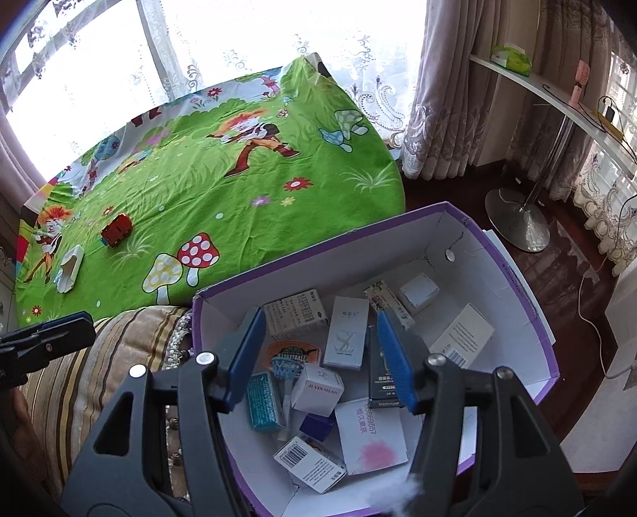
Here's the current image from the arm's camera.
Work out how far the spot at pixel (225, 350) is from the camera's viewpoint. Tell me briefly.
The range from the camera to the spot at pixel (225, 350) is 8.1 centimeters.

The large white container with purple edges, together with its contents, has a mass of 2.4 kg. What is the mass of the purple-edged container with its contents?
The container and its contents have a mass of 2.4 kg.

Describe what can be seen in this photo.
A large white container with purple edges holds a jumble of small cartons, and two blue-tipped gripper fingers reach over it. Behind it is a green cloth printed with cartoon figures and mushrooms, with a striped cushion to the left. Sunlight comes through sheer curtains, and a shelf on a metal stand is at the right.

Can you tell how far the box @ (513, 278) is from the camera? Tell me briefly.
Looking through the camera, the box @ (513, 278) is about 19.2 centimeters away.

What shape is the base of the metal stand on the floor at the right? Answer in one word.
Round

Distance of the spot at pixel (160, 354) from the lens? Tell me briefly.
From where the picture was taken, the spot at pixel (160, 354) is about 16.3 centimeters away.

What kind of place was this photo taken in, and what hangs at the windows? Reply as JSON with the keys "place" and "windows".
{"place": "a room in a home", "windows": "curtains"}

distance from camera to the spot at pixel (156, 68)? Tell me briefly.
In camera coordinates, the spot at pixel (156, 68) has a depth of 47.6 centimeters.

